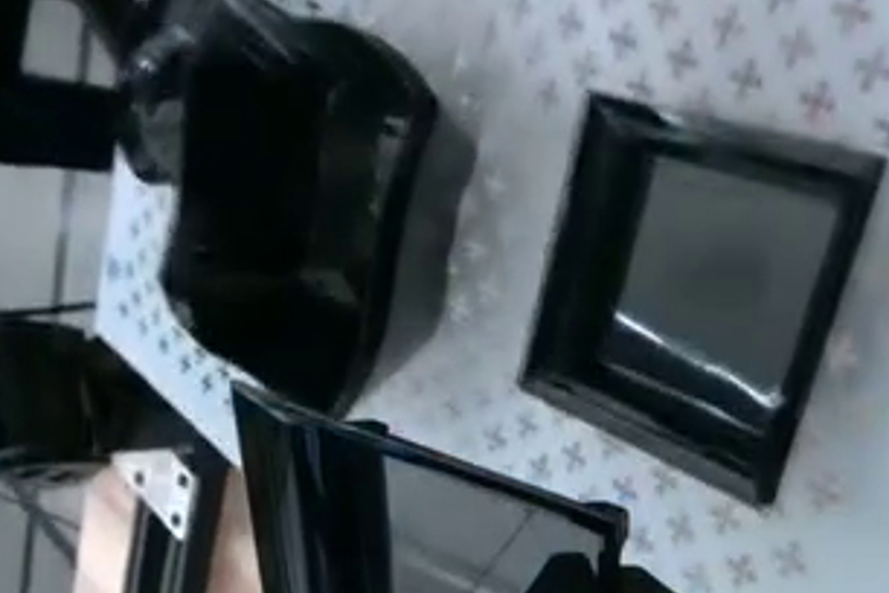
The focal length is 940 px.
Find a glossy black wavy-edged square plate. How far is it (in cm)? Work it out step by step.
Position in the image: (716, 210)
Endpoints: (634, 443), (739, 128)
Span in the image = √((739 - 634)² + (443 - 128)²) = 332 px
True span ≈ 6.4 cm
Depth = focal length × true span / span in the image = 940 × 6.4 / 332 = 18.1 cm
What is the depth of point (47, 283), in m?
2.57
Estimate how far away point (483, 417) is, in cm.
23.8
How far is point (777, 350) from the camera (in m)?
0.17
